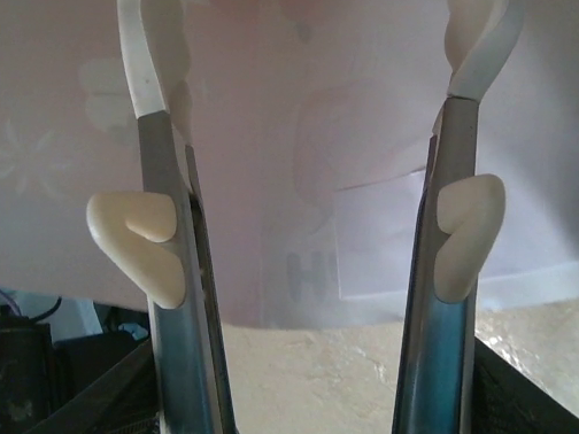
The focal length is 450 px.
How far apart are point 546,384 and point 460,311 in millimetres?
117

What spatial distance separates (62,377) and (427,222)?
0.969 feet

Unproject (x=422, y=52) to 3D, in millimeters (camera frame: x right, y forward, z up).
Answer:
(58, 192, 72)

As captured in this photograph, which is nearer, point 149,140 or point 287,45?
point 149,140

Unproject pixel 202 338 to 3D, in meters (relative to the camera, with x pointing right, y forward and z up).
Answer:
(-0.014, 0.075, -0.020)

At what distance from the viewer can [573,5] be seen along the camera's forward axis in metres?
0.150

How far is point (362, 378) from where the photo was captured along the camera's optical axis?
0.711 ft

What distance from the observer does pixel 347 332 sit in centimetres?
22.3

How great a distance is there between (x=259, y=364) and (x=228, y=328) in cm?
3.4

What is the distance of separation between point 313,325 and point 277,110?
0.398ft

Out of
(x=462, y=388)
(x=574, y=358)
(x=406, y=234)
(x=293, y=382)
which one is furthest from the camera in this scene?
(x=293, y=382)

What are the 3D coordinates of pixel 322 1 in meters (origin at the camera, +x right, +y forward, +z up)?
(0.017, 0.234, 0.115)

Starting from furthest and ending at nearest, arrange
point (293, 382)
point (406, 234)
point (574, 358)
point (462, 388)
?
1. point (293, 382)
2. point (406, 234)
3. point (574, 358)
4. point (462, 388)

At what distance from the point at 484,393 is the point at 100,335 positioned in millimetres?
312

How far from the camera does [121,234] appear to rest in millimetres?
76

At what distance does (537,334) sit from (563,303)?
0.049 feet

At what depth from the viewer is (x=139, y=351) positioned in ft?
0.275

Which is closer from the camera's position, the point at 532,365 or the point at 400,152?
the point at 532,365

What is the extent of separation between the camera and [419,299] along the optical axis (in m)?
0.075

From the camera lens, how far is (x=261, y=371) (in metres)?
0.270

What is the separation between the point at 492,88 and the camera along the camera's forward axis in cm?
17.1

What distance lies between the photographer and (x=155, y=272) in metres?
0.076

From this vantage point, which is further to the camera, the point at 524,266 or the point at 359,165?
the point at 359,165
